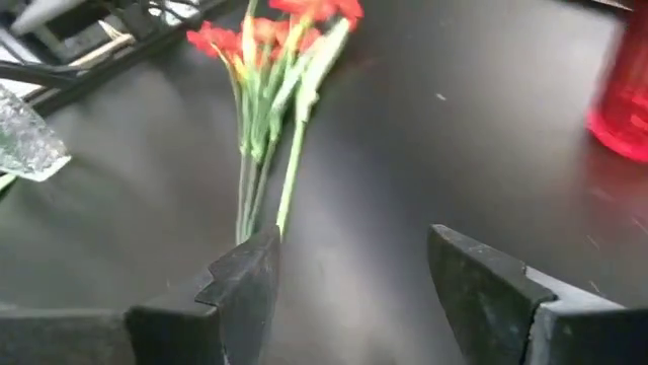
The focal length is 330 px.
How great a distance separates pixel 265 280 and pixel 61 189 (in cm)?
36.4

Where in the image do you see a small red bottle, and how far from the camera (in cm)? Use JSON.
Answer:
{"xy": [623, 96], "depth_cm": 15.3}

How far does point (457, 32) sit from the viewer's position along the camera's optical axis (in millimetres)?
276

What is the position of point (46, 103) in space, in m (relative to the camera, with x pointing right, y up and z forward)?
(-0.430, 0.118, 0.490)

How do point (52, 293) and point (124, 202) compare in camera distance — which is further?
point (124, 202)

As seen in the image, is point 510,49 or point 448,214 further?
point 510,49

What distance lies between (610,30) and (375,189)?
0.641 feet

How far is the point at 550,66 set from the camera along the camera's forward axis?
0.22 meters

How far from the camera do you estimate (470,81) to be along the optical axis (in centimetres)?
23.5

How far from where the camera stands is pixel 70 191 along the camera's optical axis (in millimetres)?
328

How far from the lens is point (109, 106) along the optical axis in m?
0.42

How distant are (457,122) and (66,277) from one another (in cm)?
30.9

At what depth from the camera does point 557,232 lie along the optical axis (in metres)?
0.15

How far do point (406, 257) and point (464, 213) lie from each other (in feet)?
0.13

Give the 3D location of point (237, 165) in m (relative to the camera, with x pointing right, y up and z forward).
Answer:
(-0.074, 0.013, 0.263)

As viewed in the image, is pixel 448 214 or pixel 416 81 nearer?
pixel 448 214

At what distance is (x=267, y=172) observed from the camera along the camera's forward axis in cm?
24.4

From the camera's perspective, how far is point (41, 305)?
0.786 feet
